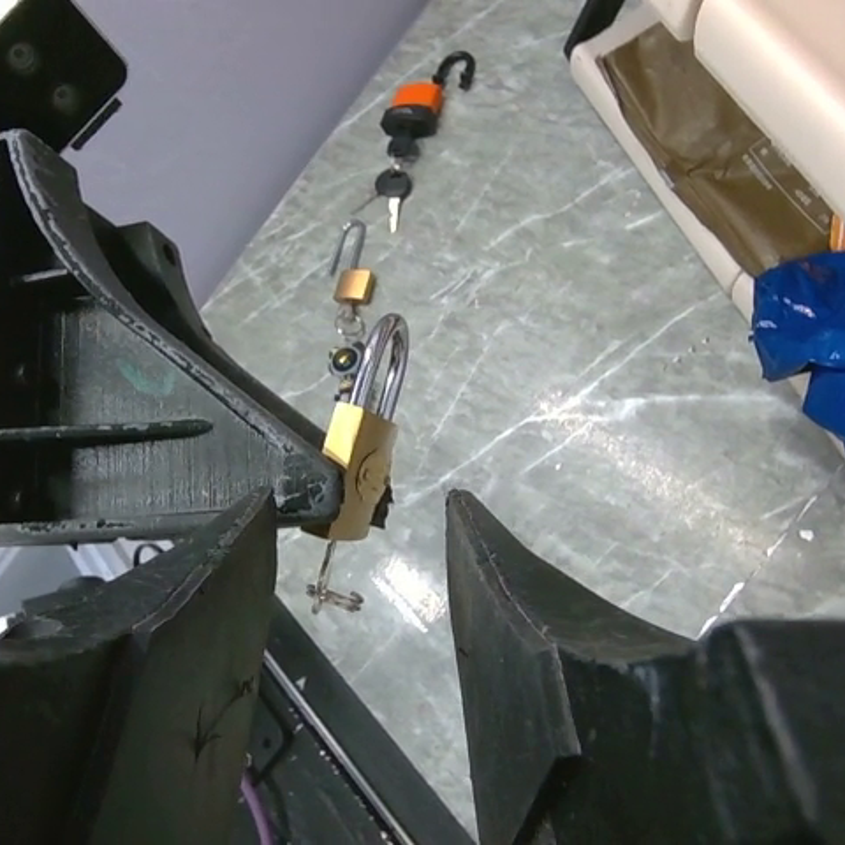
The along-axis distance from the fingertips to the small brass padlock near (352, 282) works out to 14 inches.
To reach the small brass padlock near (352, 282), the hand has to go left.
